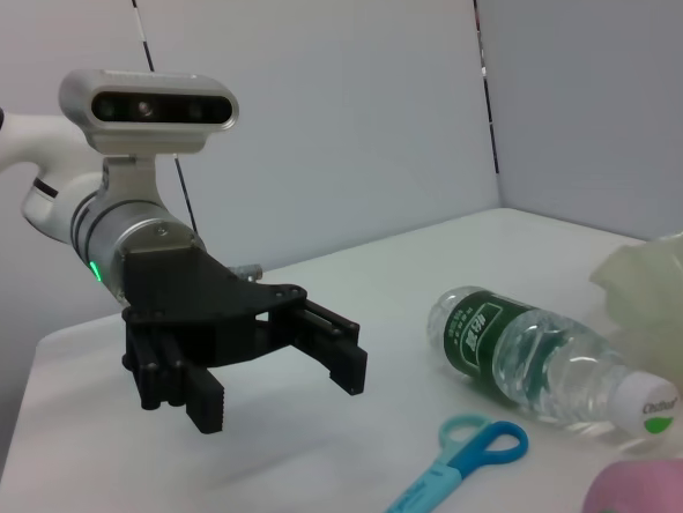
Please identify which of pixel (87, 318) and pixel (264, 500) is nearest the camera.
pixel (264, 500)
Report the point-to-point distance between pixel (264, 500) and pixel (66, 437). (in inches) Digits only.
8
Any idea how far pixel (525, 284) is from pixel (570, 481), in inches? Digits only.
12
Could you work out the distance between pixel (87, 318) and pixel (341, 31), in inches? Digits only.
18
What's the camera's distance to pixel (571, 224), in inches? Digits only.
32
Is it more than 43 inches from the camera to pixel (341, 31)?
no
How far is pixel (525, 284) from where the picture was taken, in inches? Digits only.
26
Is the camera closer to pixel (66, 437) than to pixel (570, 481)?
no
